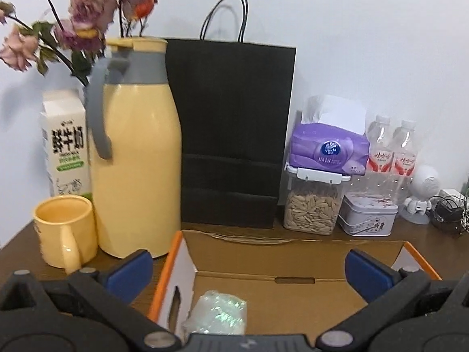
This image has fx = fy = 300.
**Image-space vertical direction needed to move the purple pouch onto the cardboard box at <293, 285>: up or down?**
down

**Does the purple pouch have a width larger than 6 inches?**
no

**Relative to the plastic bottle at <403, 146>, which way is the purple pouch in the photo: right or left?**
left

**Which way, closer to the camera or farther from it, must the plastic bottle be carried to arrive at the cardboard box at <293, 285>?**
closer

**As the image shows it, is the plastic bottle left or right of the cardboard box at <293, 285>?**
right

**I need the image direction: is the cardboard box at <293, 285> up or down from the plastic bottle in this shot?**
down

